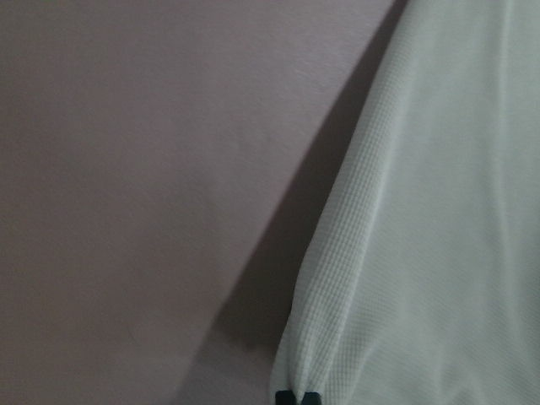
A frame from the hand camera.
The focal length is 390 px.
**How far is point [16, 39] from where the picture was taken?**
approx. 164 millimetres

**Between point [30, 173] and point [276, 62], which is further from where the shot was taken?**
point [276, 62]

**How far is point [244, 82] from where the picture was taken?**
approx. 222 millimetres

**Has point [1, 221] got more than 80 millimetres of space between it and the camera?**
yep

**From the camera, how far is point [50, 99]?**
approx. 174 millimetres

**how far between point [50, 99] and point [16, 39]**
approx. 27 millimetres

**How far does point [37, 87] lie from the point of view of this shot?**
approx. 170 millimetres

